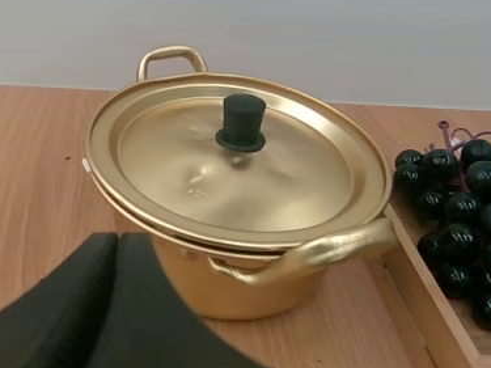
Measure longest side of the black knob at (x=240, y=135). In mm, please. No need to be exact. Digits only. 31
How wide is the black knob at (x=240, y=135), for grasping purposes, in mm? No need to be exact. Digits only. 21
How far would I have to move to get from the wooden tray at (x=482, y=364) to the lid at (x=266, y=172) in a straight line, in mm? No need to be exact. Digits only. 135
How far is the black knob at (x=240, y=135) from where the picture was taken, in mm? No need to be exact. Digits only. 281
